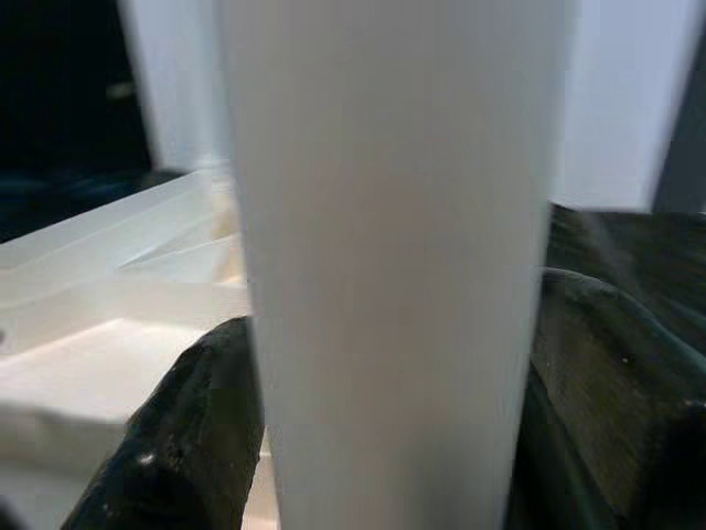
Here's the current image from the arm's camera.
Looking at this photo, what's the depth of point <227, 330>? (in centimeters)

~7.9 cm

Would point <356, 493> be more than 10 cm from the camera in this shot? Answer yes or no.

No

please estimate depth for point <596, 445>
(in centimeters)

~6.2 cm

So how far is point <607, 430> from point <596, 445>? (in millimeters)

~3 mm

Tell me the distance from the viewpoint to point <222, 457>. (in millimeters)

~65 mm

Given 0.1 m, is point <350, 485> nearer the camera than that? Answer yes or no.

Yes

